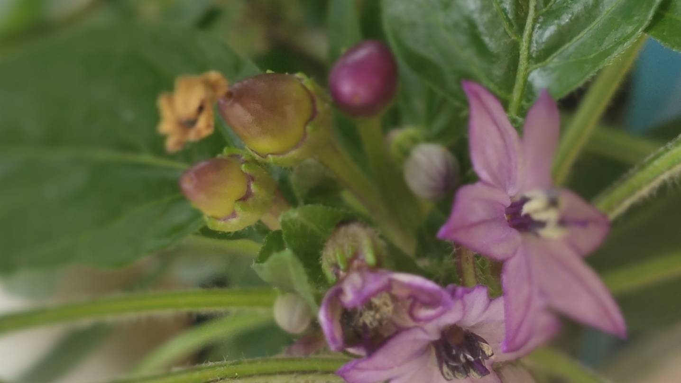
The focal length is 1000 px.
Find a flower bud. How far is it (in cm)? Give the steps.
Position in the image: (278, 115)
Endpoints: (220, 98), (328, 132)
Apparent size = sqrt((328 - 220)**2 + (132 - 98)**2) = 113 px
Physical size ~ 1.0 cm
Distance from the camera = focal length * physical size / apparent size = 1000 * 1.0 / 113 = 8.8 cm
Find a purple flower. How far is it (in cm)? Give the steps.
Position in the image: (529, 221)
Endpoints: (476, 84), (575, 319)
Apparent size = sqrt((575 - 476)**2 + (319 - 84)**2) = 255 px
Physical size ~ 2.2 cm
Distance from the camera = focal length * physical size / apparent size = 1000 * 2.2 / 255 = 8.6 cm
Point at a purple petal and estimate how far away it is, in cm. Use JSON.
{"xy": [493, 141], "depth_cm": 8.4}
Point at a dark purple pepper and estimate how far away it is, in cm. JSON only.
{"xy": [364, 79], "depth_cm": 10.6}
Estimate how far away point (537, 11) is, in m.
0.10
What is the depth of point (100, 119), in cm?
13.5
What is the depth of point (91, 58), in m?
0.14
